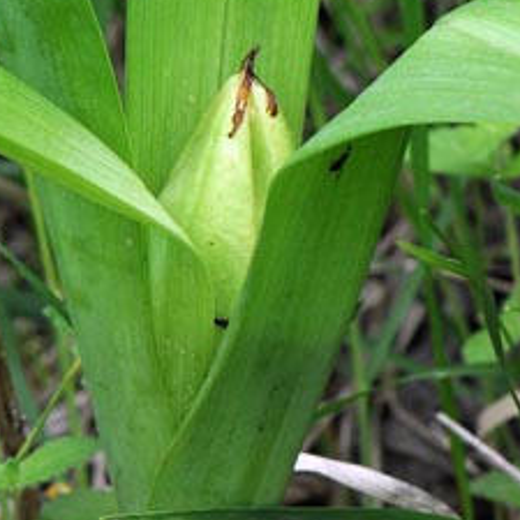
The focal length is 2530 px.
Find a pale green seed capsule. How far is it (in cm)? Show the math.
Location: (229, 179)
Endpoints: (216, 317), (253, 49)
Apparent size = sqrt((253 - 216)^2 + (317 - 49)^2) = 271 px
Real size: about 3.8 cm
Distance from the camera = focal length * real size / apparent size = 2530 * 3.8 / 271 = 35.5 cm
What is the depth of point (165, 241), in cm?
36.0
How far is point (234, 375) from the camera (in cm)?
34.5
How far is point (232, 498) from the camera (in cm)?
35.8
